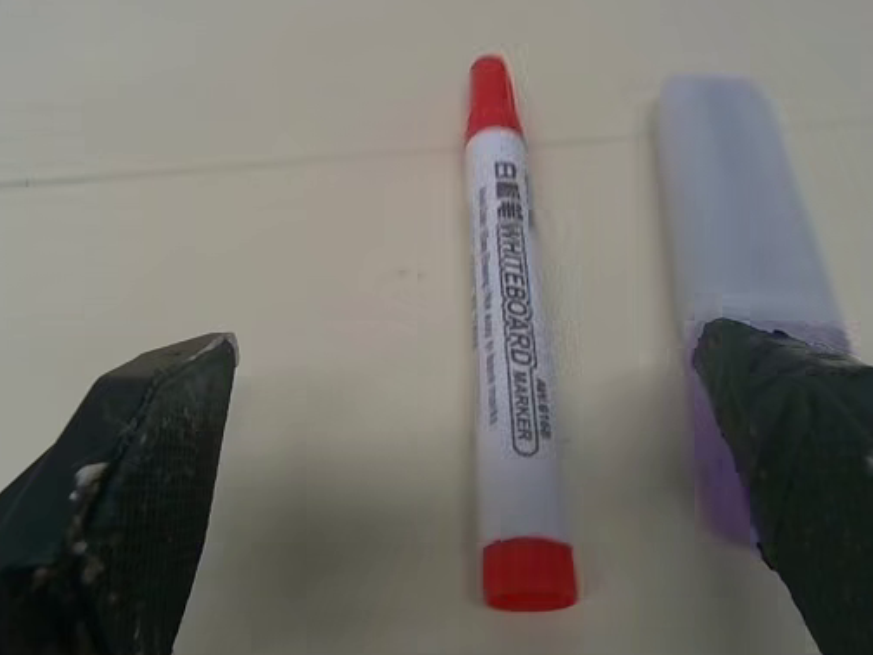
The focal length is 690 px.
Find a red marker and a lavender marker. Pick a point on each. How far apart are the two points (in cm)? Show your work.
Red marker: at (515, 331), depth ≈ 12.7 cm
Lavender marker: at (737, 252), depth ≈ 13.6 cm
Difference in the image plane ≈ 4.8 cm
Depth difference = 13.6 − 12.7 = 0.9 cm
Total distance = √(difference in the image plane² + depth difference²) = √(4.8² + 0.9²) = 4.9 cm
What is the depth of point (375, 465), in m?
0.123
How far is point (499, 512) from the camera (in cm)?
10.8
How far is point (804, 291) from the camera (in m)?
0.130
